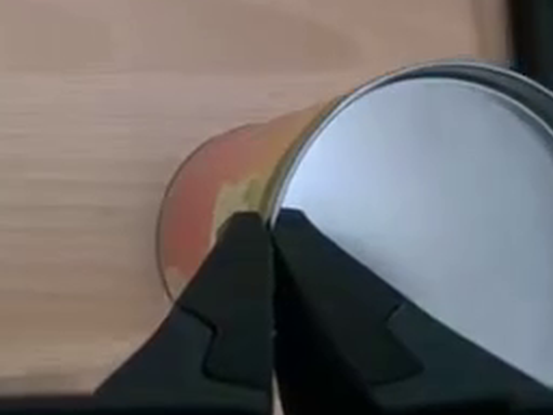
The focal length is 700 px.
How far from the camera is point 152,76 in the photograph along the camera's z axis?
0.752ft

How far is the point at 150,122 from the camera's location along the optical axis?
228 millimetres

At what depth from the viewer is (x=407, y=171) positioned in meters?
0.12

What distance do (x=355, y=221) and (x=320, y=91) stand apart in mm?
138

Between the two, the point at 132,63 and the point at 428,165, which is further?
the point at 132,63

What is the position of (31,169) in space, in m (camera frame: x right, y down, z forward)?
(-0.077, -0.012, 0.214)

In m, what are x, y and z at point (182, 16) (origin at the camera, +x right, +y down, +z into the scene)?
(-0.032, -0.065, 0.234)

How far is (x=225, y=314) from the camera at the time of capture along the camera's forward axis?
0.07m

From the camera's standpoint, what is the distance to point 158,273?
22.6 cm

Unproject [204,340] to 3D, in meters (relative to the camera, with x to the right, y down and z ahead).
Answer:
(-0.007, 0.013, 0.069)

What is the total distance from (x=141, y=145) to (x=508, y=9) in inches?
7.13

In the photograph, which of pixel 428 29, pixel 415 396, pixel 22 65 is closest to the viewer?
pixel 415 396

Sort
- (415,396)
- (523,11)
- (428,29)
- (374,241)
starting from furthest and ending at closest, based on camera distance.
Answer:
(523,11)
(428,29)
(374,241)
(415,396)

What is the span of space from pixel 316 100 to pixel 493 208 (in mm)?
130

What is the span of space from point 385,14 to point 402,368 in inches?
8.48

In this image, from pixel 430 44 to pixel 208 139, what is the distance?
3.75 inches

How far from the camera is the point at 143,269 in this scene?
0.23 metres

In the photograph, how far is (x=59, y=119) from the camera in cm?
21.8

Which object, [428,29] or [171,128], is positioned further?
[428,29]

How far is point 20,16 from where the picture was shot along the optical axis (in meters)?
0.21

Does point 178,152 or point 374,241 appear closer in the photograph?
point 374,241

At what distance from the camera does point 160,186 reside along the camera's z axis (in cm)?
22.8

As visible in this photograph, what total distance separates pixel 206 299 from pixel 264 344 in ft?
0.04
